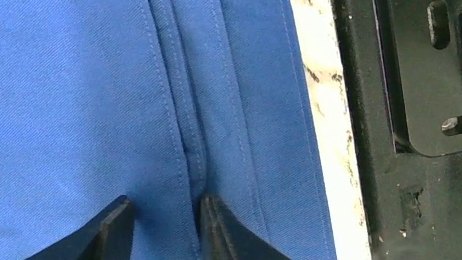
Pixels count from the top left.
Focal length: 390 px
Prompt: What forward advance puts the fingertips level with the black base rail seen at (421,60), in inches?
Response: 1.1 inches

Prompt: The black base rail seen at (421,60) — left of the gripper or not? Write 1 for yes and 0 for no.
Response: 0

